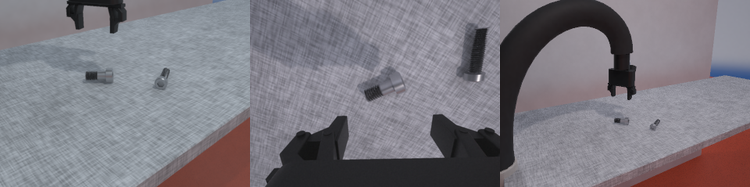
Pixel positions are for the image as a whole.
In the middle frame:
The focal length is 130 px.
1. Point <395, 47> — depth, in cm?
18.5
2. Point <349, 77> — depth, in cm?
20.0
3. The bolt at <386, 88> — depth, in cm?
18.0
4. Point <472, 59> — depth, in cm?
17.8
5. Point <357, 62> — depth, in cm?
19.3
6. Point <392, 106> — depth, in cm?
21.8
